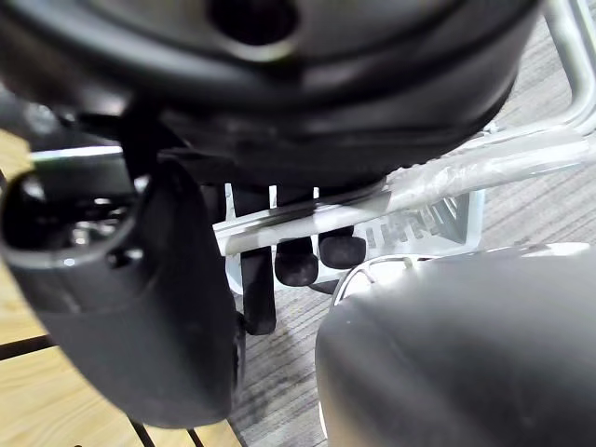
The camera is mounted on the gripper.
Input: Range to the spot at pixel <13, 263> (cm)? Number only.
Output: 3.9
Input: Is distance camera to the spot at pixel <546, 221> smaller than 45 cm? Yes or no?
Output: no
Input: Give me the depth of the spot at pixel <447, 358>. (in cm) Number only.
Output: 8.1
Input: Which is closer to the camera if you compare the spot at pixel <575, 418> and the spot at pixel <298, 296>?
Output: spot at pixel <575, 418>
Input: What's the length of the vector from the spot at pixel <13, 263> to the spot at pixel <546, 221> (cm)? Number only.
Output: 81.9
